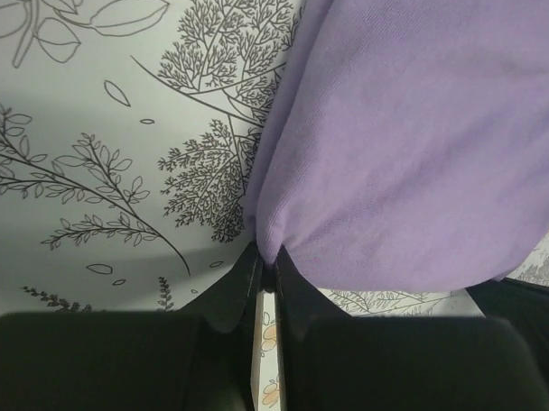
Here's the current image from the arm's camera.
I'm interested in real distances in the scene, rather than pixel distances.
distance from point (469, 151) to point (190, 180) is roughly 0.148 m
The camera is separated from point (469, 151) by 0.186 m.
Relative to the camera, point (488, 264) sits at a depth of 0.239 m.
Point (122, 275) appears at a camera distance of 0.124 m.
